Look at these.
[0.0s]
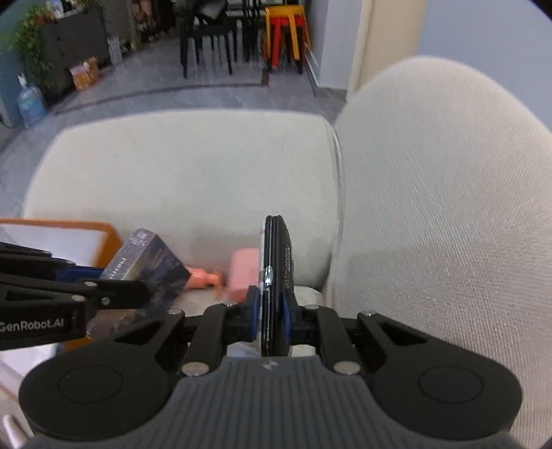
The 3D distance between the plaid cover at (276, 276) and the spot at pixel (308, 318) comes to 0.037 meters.
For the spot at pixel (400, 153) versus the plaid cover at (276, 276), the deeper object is the spot at pixel (400, 153).
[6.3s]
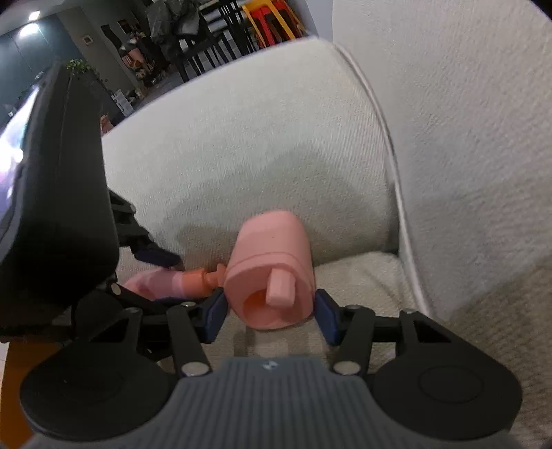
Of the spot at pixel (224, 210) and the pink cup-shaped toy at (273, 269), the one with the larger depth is the spot at pixel (224, 210).
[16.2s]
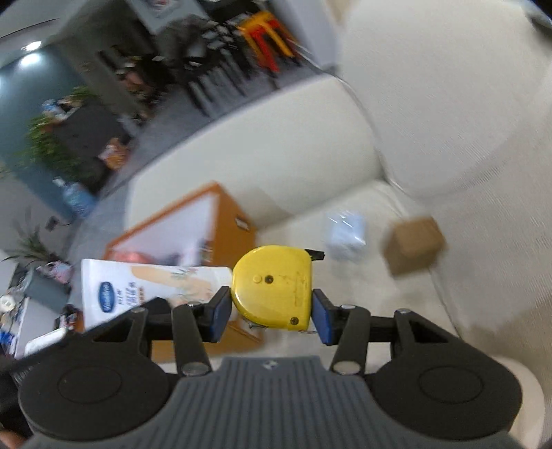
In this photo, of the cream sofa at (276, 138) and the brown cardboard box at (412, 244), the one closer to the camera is the brown cardboard box.
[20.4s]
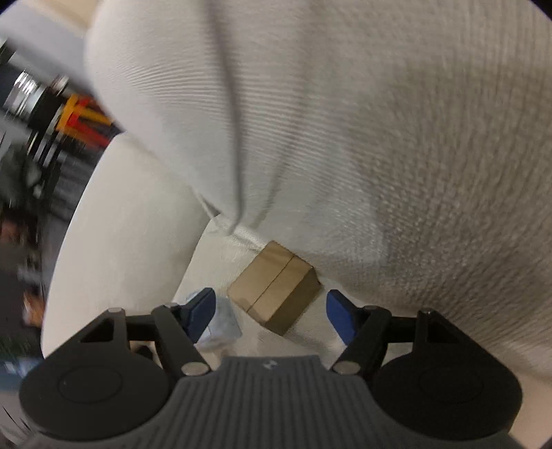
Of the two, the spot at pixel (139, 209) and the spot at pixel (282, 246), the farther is the spot at pixel (139, 209).
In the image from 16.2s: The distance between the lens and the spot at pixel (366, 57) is 0.318 meters.
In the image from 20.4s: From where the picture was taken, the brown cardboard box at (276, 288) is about 0.229 meters away.
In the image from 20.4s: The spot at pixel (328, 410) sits 0.042 meters from the camera.
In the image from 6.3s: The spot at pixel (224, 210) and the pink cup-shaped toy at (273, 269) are 0.110 meters apart.
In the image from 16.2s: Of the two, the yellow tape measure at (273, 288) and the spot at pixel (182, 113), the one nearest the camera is the yellow tape measure at (273, 288).
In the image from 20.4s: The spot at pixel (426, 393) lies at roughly 0.042 meters from the camera.
